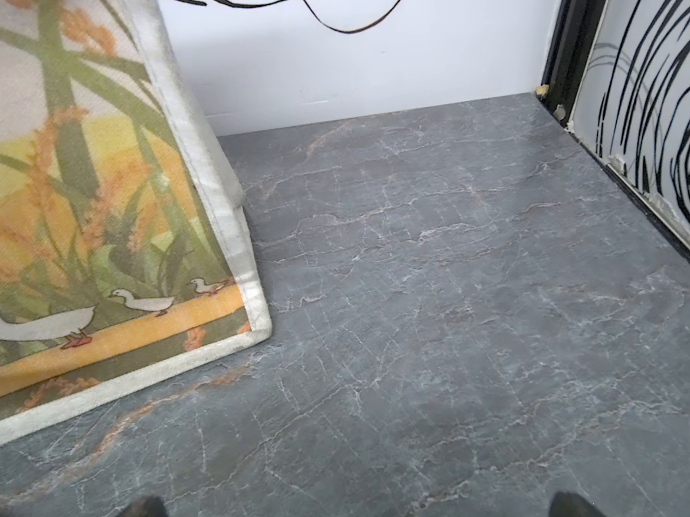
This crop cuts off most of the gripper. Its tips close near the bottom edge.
Question: Along the approach vector, what's the offset from the TCP to the canvas bag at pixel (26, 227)?
(1) 9.0 centimetres
(2) 5.9 centimetres
Answer: 1

Question: Which direction, up or down in its own view, must the hand go to point right at the canvas bag?
(1) up
(2) down
Answer: 1

Question: Work out how far left or right the canvas bag is from the claw.
(1) right 13.6 centimetres
(2) left 13.6 centimetres
Answer: 2

